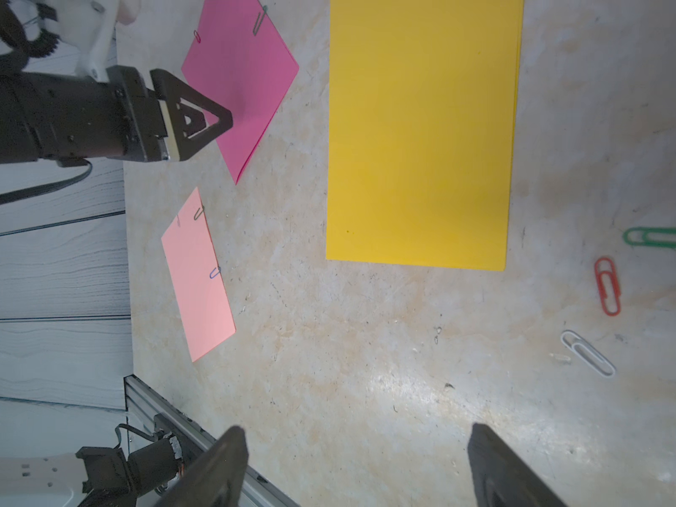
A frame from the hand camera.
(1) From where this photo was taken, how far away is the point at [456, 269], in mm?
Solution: 181 millimetres
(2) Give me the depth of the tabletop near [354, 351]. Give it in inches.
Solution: 9.4 inches
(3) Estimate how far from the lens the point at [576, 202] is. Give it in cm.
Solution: 14.0 centimetres
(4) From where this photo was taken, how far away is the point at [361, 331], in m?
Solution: 0.234 metres
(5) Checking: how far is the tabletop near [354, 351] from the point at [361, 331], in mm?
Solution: 19 millimetres
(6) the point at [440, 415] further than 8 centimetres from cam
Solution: Yes
